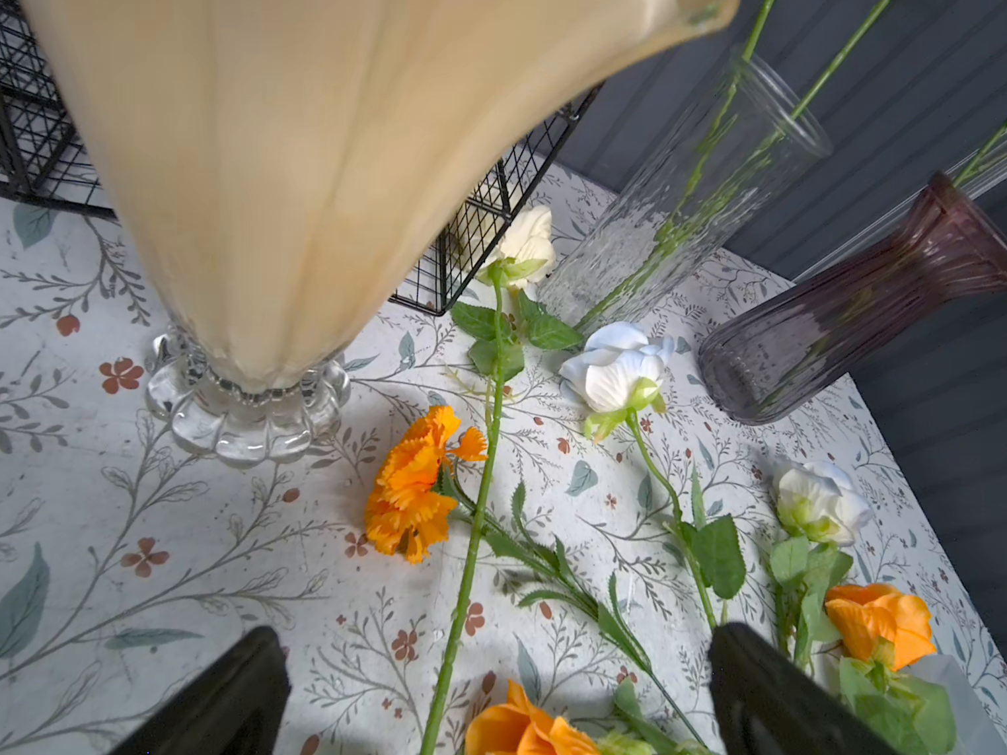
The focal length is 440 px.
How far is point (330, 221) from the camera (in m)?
0.102
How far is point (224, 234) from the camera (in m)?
0.103
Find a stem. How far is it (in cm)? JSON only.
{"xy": [487, 473], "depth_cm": 25.0}
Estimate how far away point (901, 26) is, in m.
0.451
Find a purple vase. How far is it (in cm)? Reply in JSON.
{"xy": [787, 347], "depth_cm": 39.7}
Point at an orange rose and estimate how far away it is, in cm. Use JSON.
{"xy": [522, 751], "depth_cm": 17.5}
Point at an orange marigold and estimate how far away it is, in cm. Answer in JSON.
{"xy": [408, 512], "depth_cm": 20.5}
